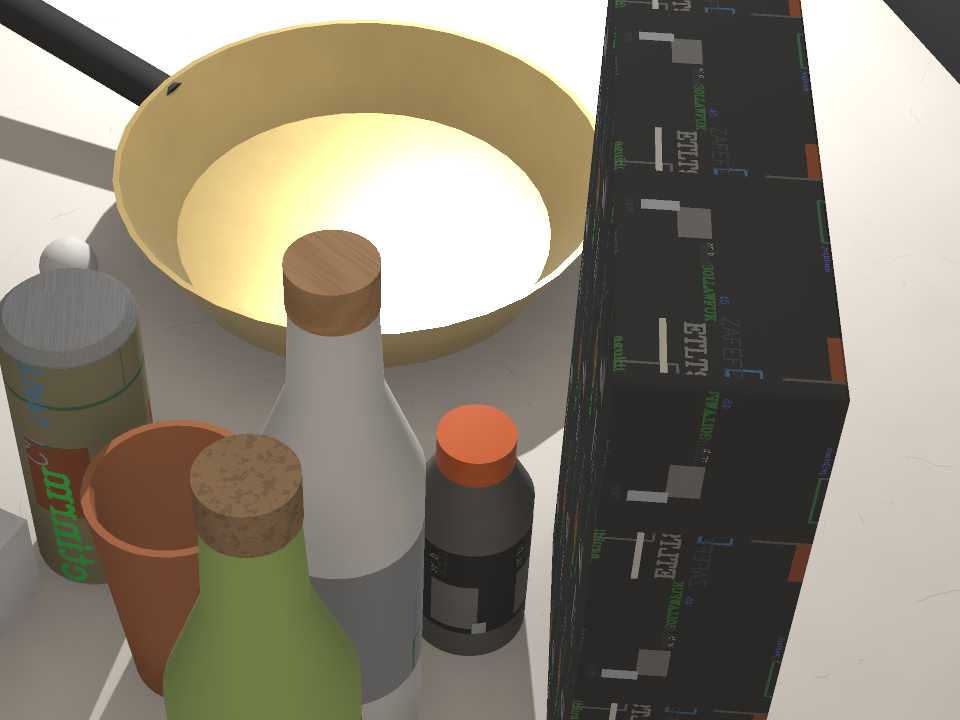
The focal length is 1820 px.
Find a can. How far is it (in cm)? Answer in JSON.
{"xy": [70, 397], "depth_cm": 66.7}
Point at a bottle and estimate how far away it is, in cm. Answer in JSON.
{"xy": [354, 464], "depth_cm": 58.5}
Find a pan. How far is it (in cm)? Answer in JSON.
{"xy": [347, 155], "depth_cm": 94.8}
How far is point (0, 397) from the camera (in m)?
0.822
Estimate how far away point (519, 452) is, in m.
0.810
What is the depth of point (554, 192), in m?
0.921
